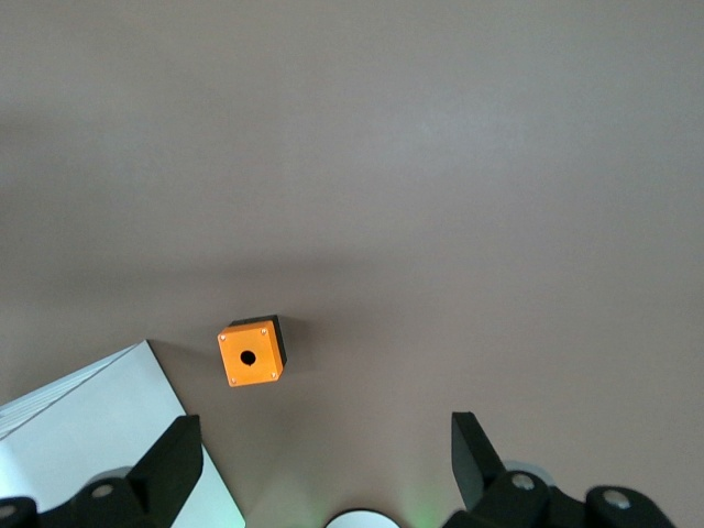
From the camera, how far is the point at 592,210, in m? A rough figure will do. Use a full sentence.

The estimated depth of the point at 592,210 from the camera is 0.59 m.

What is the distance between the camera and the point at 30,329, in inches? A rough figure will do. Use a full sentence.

From where the picture was taken, the point at 30,329 is about 26 in away.

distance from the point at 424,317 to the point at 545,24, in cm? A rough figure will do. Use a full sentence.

The Euclidean distance from the point at 424,317 to the point at 545,24 measures 42 cm.

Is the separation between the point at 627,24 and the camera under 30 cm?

No.

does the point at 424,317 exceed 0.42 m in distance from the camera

Yes.

